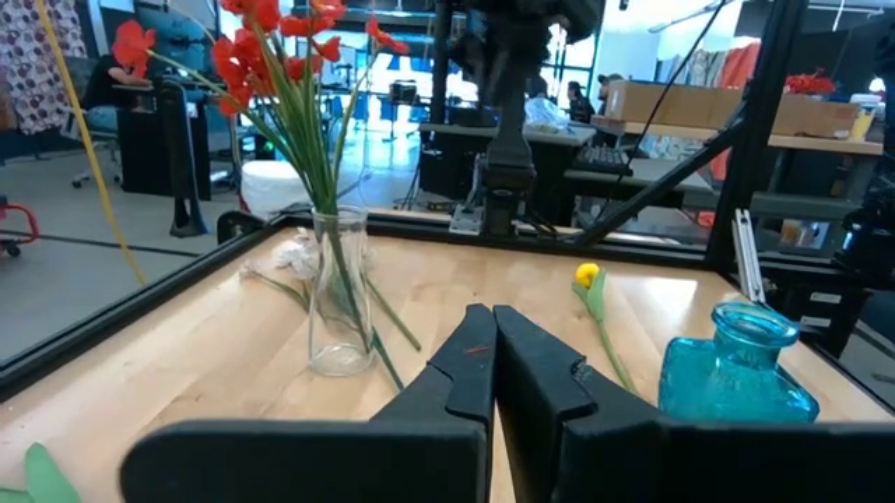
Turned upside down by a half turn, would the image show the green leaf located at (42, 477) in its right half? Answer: yes
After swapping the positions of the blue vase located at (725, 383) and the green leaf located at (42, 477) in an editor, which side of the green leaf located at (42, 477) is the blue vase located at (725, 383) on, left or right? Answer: left
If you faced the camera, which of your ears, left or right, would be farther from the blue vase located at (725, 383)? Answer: right
